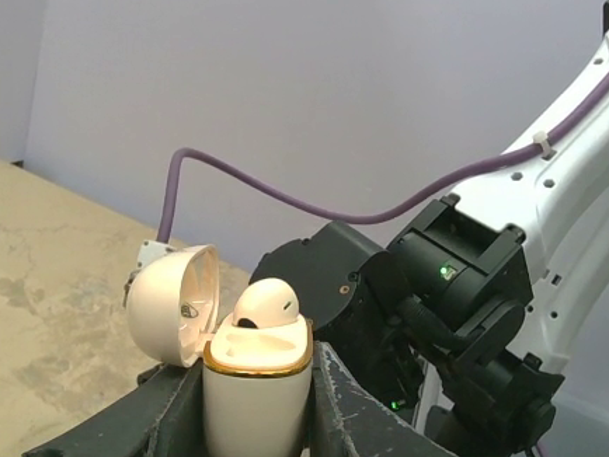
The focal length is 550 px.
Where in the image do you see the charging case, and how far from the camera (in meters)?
(256, 417), 0.104 meters

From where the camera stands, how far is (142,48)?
2.709 ft

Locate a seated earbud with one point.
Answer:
(265, 300)

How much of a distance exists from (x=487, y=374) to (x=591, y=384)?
0.402 metres

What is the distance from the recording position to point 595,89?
34.4cm

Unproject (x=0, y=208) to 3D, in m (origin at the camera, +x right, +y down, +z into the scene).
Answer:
(-0.405, -0.027, 0.717)

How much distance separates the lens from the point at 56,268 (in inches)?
24.47

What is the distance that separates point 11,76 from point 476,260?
0.812 metres

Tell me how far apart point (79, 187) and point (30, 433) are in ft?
1.945

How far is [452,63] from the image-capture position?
699 millimetres

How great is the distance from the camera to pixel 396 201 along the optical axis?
2.481ft

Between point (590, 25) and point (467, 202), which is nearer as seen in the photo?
point (467, 202)

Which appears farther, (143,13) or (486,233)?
(143,13)

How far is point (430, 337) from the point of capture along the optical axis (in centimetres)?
28.4

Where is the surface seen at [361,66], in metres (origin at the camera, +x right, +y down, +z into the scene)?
(0.074, -0.211, 0.734)

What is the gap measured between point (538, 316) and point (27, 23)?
825mm

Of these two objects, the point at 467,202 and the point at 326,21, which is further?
the point at 326,21

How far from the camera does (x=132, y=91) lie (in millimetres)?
845

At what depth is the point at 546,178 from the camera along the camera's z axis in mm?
326
